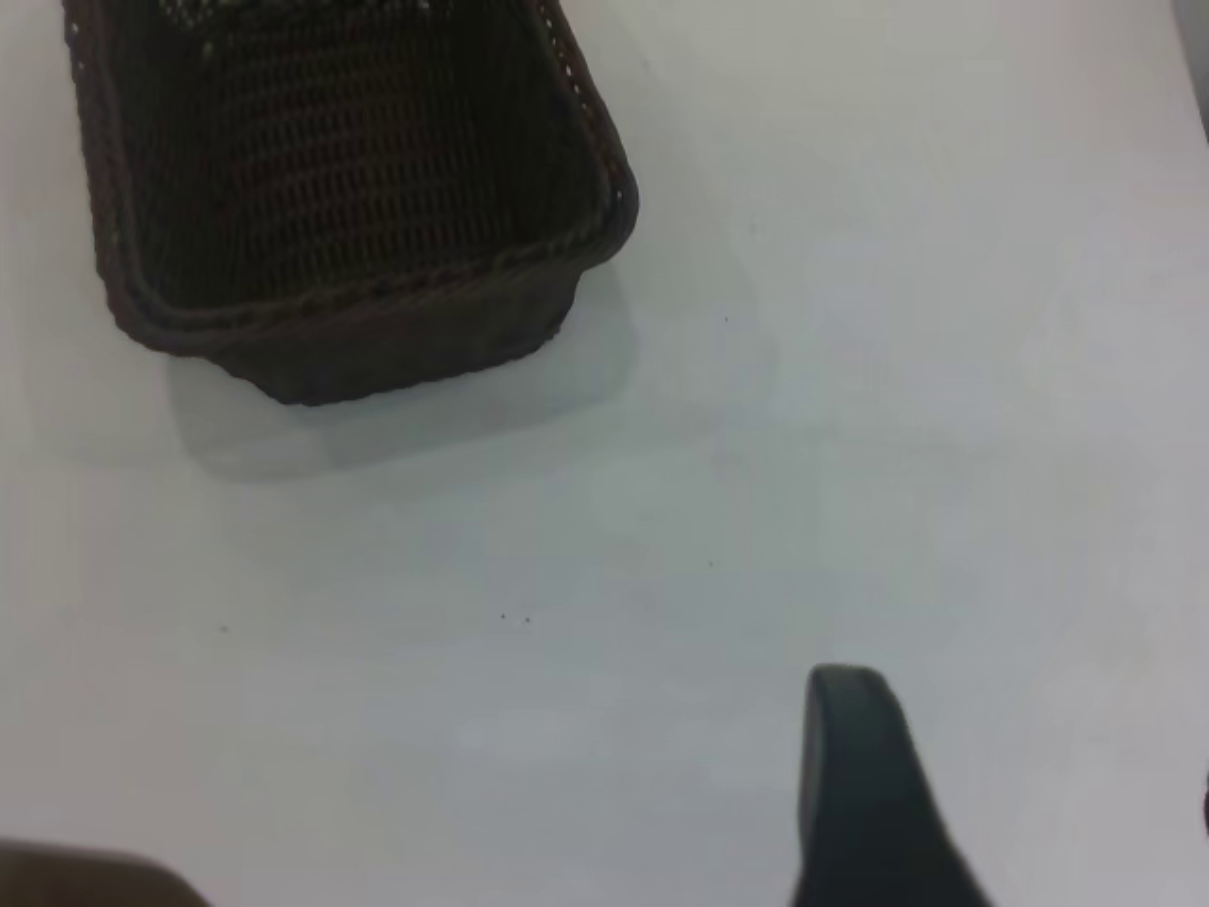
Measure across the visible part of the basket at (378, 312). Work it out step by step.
Physical size ~ 19.8 cm
Edges: (89, 203), (637, 203)
Apparent size = 637 - 89 = 548 px
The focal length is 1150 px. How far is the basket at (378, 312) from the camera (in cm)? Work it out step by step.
Depth = focal length * physical size / apparent size = 1150 * 19.8 / 548 = 41.6 cm
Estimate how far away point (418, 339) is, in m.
0.445
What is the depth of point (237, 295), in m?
0.508
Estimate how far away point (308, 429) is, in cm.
49.6
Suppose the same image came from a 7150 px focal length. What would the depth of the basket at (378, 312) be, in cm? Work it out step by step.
Depth = focal length * physical size / apparent size = 7150 * 19.8 / 548 = 258.3 cm
